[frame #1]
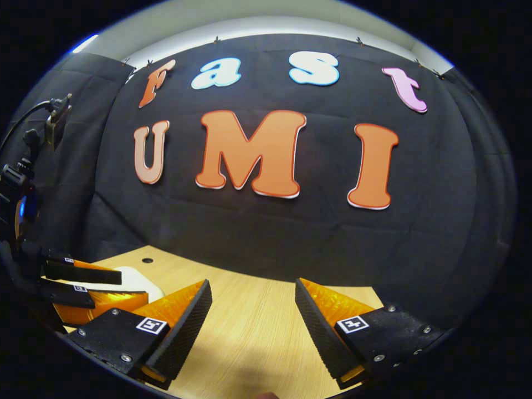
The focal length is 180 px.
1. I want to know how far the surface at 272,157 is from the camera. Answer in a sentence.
Measured from the camera, the surface at 272,157 is 0.511 metres away.
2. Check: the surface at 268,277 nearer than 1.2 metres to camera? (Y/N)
Y.
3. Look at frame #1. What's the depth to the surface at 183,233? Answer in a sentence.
The distance between the camera and the surface at 183,233 comes out to 0.647 metres.
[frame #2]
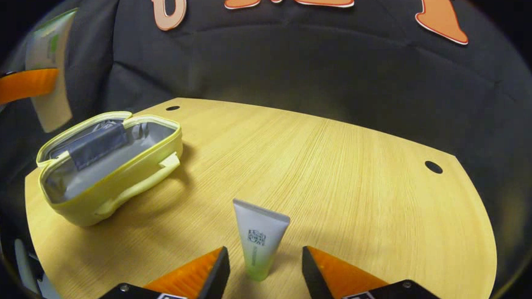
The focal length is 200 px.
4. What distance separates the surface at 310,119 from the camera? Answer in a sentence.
The distance between the camera and the surface at 310,119 comes out to 0.532 metres.
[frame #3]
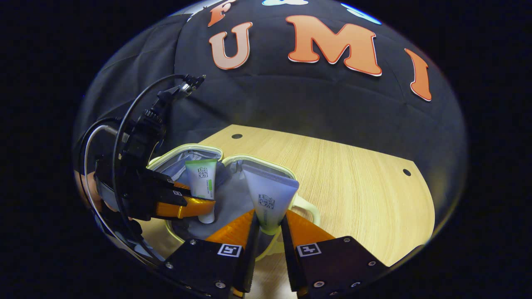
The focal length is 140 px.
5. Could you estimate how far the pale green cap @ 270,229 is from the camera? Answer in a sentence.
The camera sees the pale green cap @ 270,229 at a depth of 0.119 metres.
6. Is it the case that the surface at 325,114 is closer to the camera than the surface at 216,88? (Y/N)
Y.
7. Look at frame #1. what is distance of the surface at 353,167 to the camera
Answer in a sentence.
From the lens, the surface at 353,167 is about 0.470 metres away.
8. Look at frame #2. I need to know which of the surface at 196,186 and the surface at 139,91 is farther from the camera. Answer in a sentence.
Of the pair the surface at 196,186 and the surface at 139,91, the one farther out is the surface at 139,91.
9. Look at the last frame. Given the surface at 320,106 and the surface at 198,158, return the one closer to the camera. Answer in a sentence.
Of the surface at 320,106 and the surface at 198,158, the shallower in depth is the surface at 198,158.
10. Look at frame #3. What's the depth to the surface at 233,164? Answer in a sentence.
The surface at 233,164 appears at a camera distance of 0.355 metres.
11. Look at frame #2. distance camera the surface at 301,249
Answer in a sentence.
In camera coordinates, the surface at 301,249 has a depth of 0.191 metres.
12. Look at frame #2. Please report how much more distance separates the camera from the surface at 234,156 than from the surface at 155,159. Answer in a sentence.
The front-to-back separation from the surface at 155,159 back to the surface at 234,156 is 0.106 metres.
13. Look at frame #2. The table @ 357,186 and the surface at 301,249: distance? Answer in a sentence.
The distance of the table @ 357,186 from the surface at 301,249 is about 0.159 metres.
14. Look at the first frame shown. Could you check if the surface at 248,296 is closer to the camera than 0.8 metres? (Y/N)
Y.
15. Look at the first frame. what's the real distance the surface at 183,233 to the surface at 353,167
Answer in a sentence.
The direct distance between the surface at 183,233 and the surface at 353,167 works out to 0.665 metres.
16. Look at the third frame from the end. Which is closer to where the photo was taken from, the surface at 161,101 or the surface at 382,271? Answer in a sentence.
The surface at 161,101 and the surface at 382,271 differ in depth, and the closer of them is the surface at 382,271.
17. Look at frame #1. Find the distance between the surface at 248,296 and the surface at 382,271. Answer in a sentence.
The distance separating the surface at 248,296 and the surface at 382,271 is roughly 0.494 metres.
